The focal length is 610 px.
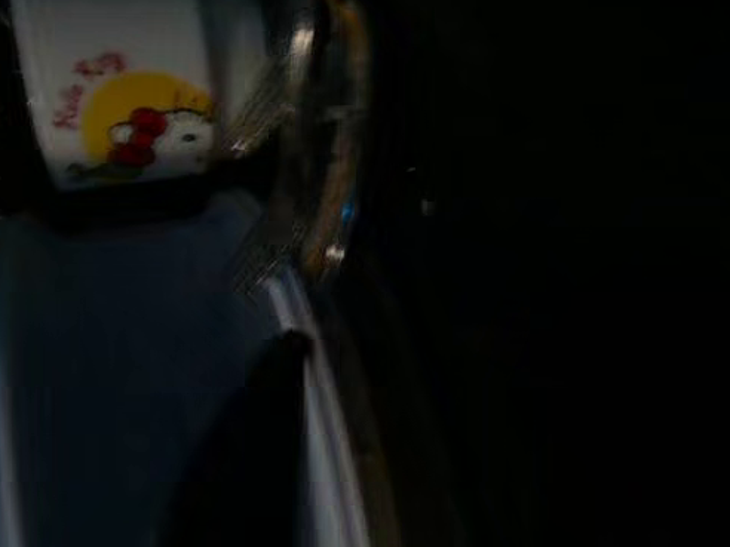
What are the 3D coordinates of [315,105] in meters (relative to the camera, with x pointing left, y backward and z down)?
(0.015, -0.183, -0.051)

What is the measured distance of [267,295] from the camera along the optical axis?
169 mm

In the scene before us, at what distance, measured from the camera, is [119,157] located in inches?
8.42

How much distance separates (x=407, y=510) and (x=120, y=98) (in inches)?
6.56

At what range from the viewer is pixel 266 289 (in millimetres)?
170

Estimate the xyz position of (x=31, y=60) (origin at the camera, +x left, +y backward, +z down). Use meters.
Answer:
(0.105, -0.184, -0.067)

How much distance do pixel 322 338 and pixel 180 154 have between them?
0.106 m

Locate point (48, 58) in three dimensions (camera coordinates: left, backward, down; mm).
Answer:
(99, -183, -67)

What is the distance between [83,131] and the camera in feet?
0.663

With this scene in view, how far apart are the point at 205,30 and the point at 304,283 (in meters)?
0.103

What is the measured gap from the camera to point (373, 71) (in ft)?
0.611

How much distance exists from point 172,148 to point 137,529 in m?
0.139

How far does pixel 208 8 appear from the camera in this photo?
0.209m

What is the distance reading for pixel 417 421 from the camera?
184 millimetres

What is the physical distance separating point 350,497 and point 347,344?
1.53 inches

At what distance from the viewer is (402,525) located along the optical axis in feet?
0.624

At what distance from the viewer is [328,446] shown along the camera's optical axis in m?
0.148

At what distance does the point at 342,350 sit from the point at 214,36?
124 mm
